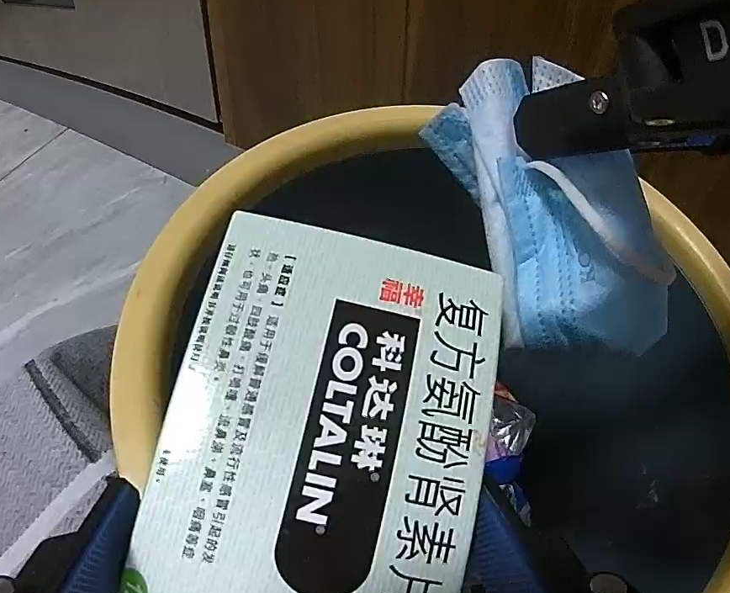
Find the depth of pixel (271, 274).
a) 51.6 centimetres
b) 5.6 centimetres
c) 11.7 centimetres
d) 24.6 centimetres
=> c
From this vantage point, how far off is pixel (261, 139)?
a) 84.4 centimetres
b) 44.4 centimetres
c) 160.1 centimetres
=> b
Measure the straight-line distance from pixel (646, 362) to pixel (133, 392).
a) 24.4 centimetres
b) 40.7 centimetres
=> a
Give the depth of pixel (231, 586) relative to the camera.
a) 8.6 centimetres
b) 4.4 centimetres
c) 16.9 centimetres
d) 33.4 centimetres
=> a
Estimate the distance between the camera and pixel (133, 247).
a) 52.0 centimetres
b) 105.4 centimetres
c) 213.8 centimetres
d) 25.6 centimetres
=> a
I need to know which of pixel (120, 346) and pixel (646, 362) is farther from the camera.
a) pixel (120, 346)
b) pixel (646, 362)
=> b
Estimate the real-world distance between pixel (133, 247) and pixel (271, 274).
a) 72.1 centimetres
b) 46.4 centimetres
=> b
